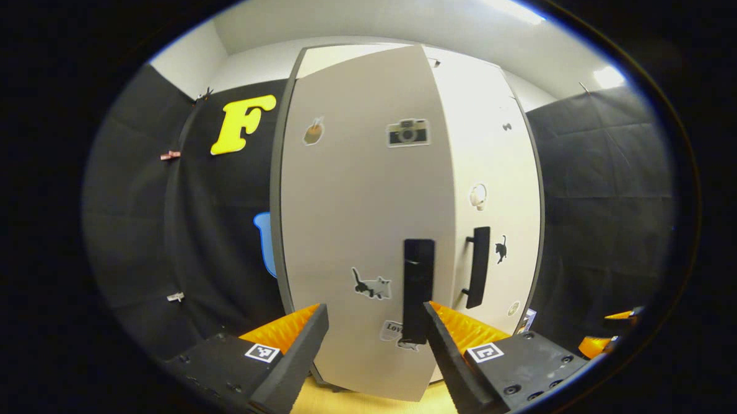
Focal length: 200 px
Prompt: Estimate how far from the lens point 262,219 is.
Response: The depth is 0.658 meters.

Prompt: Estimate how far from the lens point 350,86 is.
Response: The depth is 0.244 meters.

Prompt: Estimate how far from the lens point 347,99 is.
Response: The depth is 0.244 meters.

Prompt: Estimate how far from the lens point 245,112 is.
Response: The depth is 0.675 meters.

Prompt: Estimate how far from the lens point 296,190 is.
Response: The depth is 0.279 meters.

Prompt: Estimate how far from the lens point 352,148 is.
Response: The depth is 0.237 meters.

